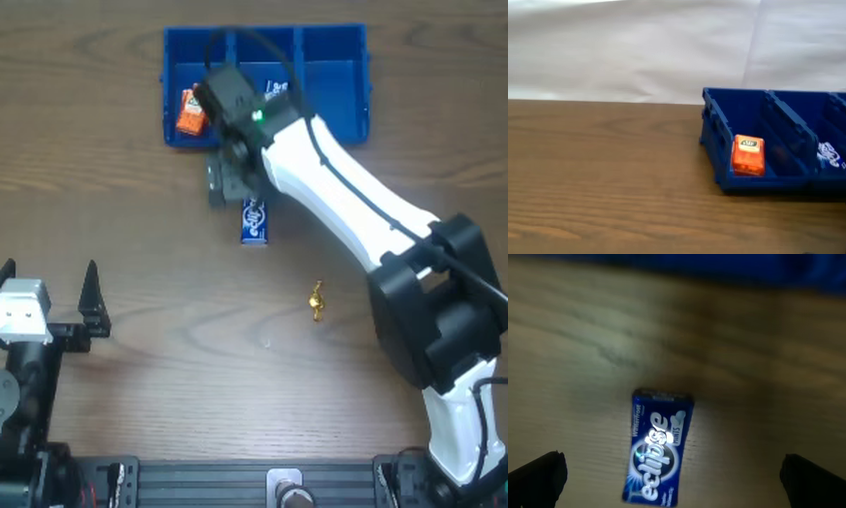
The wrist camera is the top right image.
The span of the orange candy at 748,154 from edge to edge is four centimetres.
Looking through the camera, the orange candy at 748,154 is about thirty-nine centimetres away.
